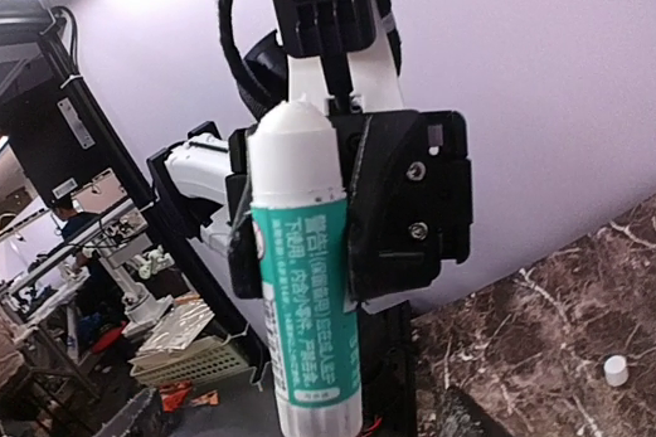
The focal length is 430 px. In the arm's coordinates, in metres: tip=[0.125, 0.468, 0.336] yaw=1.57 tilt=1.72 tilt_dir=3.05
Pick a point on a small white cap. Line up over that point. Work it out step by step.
Small white cap: pixel (617, 373)
Spot straight below the gripper: (302, 413)
Error right in the image ≈ 0.177 m
Error up in the image ≈ 0.184 m
Image right, in the arm's axes = (cos(yaw), sin(yaw)) = (cos(1.57), sin(1.57)) = (0.001, 1.000)
Image up, in the arm's axes = (-sin(yaw), cos(yaw)) = (-1.000, 0.001)
Move = error right * image right + error up * image up = 0.177 * (0.001, 1.000) + 0.184 * (-1.000, 0.001) = (-0.184, 0.177) m
New position = tip + move = (0.125, 0.468) + (-0.184, 0.177) = (-0.059, 0.645) m
Distance to move = sqrt((-0.184)^2 + 0.177^2) = 0.255 m
Lined up before moving (within 0.02 m)? 0.255 >= 0.02, so no
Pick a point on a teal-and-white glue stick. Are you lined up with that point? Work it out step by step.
Teal-and-white glue stick: pixel (299, 192)
Spot straight below the gripper: (302, 413)
Error right in the image ≈ 0.025 m
Error up in the image ≈ 0.010 m
Image right, in the arm's axes = (cos(yaw), sin(yaw)) = (cos(1.57), sin(1.57)) = (0.001, 1.000)
Image up, in the arm's axes = (-sin(yaw), cos(yaw)) = (-1.000, 0.001)
Move = error right * image right + error up * image up = 0.025 * (0.001, 1.000) + 0.010 * (-1.000, 0.001) = (-0.010, 0.025) m
New position = tip + move = (0.125, 0.468) + (-0.010, 0.025) = (0.115, 0.493) m
Distance to move = sqrt((-0.010)^2 + 0.025^2) = 0.027 m
Lined up (within 0.02 m)? 0.027 >= 0.02, so no
